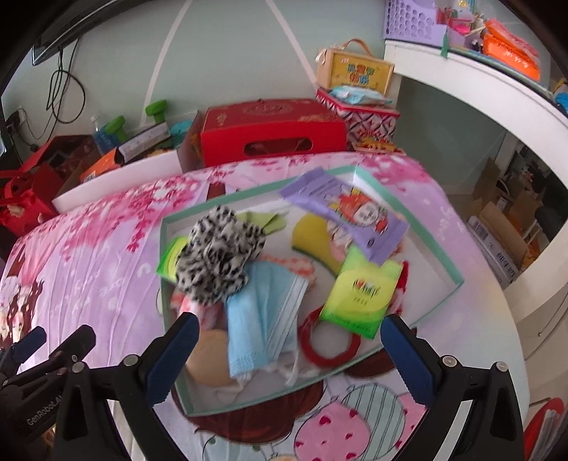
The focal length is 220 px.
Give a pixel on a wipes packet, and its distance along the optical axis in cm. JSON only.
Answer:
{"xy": [347, 215], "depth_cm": 15.7}

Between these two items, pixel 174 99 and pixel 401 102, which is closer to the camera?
pixel 174 99

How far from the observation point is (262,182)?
0.328 m

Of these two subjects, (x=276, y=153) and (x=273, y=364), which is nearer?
(x=273, y=364)

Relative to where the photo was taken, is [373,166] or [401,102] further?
[401,102]

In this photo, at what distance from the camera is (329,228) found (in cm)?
19.9

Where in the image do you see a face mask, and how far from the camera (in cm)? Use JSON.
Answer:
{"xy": [263, 311], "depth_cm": 15.7}

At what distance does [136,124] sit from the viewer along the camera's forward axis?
0.495m

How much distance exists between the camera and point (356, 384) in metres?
0.156

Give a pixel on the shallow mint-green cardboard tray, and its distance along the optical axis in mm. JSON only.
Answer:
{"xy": [419, 311], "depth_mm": 193}

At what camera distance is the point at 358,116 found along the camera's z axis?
0.478 metres

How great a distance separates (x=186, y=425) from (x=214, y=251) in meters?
0.161

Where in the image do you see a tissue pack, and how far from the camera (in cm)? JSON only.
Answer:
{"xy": [359, 293], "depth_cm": 15.7}

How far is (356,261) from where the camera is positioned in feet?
0.538

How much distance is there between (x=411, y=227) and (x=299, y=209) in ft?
0.492

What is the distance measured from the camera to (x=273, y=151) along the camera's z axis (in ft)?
1.461

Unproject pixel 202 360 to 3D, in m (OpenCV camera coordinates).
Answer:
(-0.065, 0.085, 0.144)

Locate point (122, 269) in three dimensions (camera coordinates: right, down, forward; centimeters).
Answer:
(-22.1, 2.5, 23.0)

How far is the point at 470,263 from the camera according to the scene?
234 mm

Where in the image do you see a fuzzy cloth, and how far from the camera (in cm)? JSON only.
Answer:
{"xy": [220, 255], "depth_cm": 14.2}

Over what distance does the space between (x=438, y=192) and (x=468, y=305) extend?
226 mm

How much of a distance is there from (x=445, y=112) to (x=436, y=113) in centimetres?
7.2
